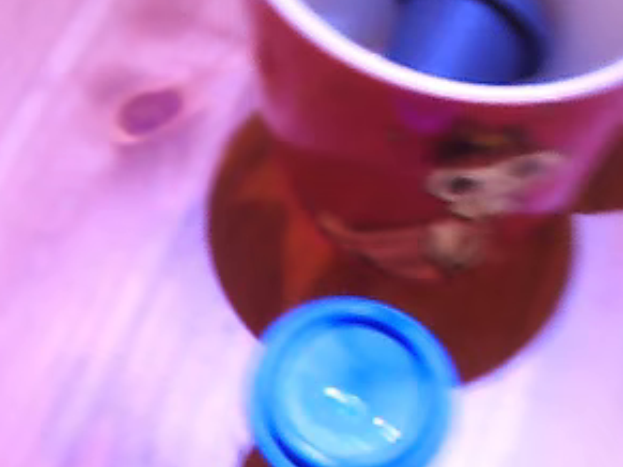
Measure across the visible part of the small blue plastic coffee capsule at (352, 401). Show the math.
True span ≈ 3.2 cm
Endpoints: (254, 377), (447, 426)
Span in pixels = √((447 − 254)² + (426 − 377)²) = 199 px
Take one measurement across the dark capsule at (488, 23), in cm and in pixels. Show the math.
True span ≈ 3.2 cm
Endpoints: (397, 8), (547, 33)
Span in pixels = √((547 − 397)² + (33 − 8)²) = 152 px
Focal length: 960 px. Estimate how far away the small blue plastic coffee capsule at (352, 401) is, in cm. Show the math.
Distance = focal length × true span ÷ span in pixels = 960 × 3.2 ÷ 199 = 15.4 cm
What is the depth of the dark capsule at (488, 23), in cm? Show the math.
Distance = focal length × true span ÷ span in pixels = 960 × 3.2 ÷ 152 = 20.2 cm
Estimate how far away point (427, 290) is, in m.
0.214
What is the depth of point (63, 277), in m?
0.210
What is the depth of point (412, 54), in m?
0.193
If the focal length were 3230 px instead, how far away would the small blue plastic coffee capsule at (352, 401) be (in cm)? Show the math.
Distance = focal length × true span ÷ span in pixels = 3230 × 3.2 ÷ 199 = 51.9 cm
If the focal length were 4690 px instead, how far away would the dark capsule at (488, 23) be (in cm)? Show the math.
Distance = focal length × true span ÷ span in pixels = 4690 × 3.2 ÷ 152 = 98.7 cm
